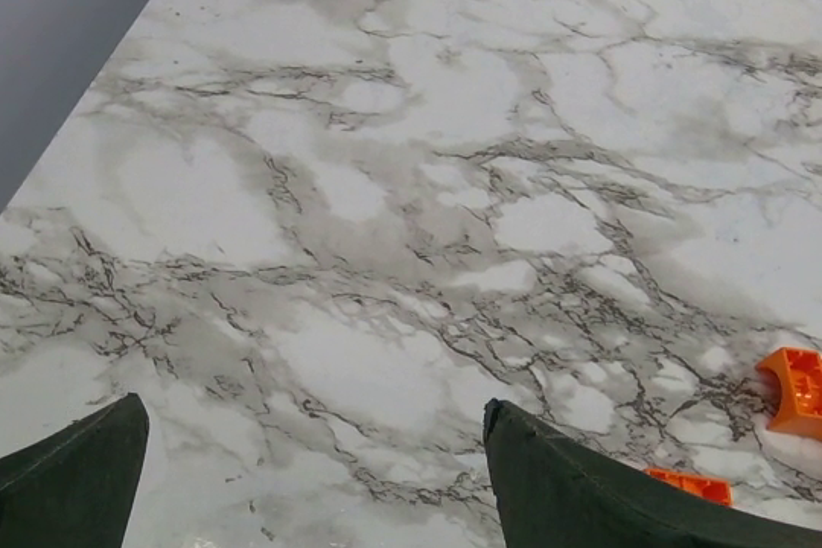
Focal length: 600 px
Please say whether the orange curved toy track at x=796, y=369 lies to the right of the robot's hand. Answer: yes
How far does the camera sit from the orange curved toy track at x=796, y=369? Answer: It's 25.0 centimetres away.
